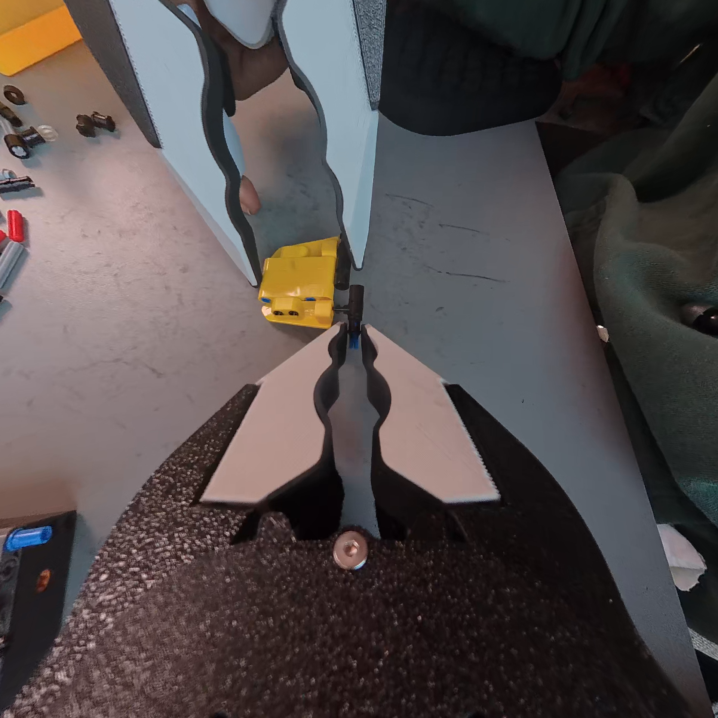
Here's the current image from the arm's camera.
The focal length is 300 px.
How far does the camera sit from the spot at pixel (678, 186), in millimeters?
Relative to the camera, the spot at pixel (678, 186) sits at a depth of 220 mm.
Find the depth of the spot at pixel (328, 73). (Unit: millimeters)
The spot at pixel (328, 73) has a depth from the camera of 108 mm.
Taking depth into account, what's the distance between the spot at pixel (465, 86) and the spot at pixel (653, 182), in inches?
The segment joining the spot at pixel (465, 86) and the spot at pixel (653, 182) has a length of 6.2 in.
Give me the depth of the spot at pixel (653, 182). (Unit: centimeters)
The camera sees the spot at pixel (653, 182) at a depth of 22.6 cm.
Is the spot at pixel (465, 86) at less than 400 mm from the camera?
Yes.
